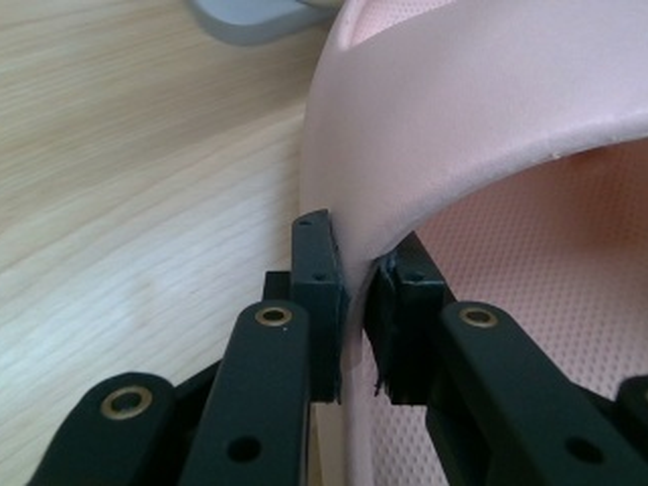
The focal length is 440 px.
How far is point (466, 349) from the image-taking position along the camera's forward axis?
6.8cm

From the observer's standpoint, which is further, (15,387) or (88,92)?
(88,92)

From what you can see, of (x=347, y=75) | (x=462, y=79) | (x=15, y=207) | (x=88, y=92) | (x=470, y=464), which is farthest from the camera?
(x=88, y=92)

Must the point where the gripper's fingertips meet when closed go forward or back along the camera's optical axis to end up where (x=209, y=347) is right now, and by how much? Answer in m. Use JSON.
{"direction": "forward", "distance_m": 0.042}

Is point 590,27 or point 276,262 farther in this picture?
point 276,262

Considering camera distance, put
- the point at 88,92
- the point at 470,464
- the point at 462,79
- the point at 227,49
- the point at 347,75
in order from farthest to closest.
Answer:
the point at 227,49
the point at 88,92
the point at 347,75
the point at 462,79
the point at 470,464

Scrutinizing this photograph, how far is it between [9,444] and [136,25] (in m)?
0.175

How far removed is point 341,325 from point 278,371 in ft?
0.085

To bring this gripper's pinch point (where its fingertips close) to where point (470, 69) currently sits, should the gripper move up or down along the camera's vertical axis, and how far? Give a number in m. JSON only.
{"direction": "up", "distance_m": 0.042}

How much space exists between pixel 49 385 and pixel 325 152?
0.387 ft

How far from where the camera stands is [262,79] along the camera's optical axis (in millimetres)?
200

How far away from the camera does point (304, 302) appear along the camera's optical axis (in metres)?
0.080

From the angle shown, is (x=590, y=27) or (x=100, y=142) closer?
(x=590, y=27)

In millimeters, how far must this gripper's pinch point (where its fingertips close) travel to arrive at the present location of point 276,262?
63

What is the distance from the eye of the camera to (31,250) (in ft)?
0.504

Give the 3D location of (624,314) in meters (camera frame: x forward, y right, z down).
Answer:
(0.171, 0.114, 0.027)

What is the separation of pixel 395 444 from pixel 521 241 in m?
0.101

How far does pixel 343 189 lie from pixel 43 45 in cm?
16.6

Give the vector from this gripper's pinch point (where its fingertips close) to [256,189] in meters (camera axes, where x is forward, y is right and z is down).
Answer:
(0.067, -0.033, -0.030)

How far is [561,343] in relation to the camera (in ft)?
0.557

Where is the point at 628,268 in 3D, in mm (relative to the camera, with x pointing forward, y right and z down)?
(177, 119, 10)

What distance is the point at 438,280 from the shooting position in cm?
8.1

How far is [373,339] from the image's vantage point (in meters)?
0.090

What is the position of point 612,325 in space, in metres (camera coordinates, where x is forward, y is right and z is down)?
(0.170, 0.109, 0.031)

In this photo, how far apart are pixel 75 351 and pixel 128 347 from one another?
17 millimetres

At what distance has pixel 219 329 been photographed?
0.159 m

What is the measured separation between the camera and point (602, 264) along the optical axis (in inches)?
7.11
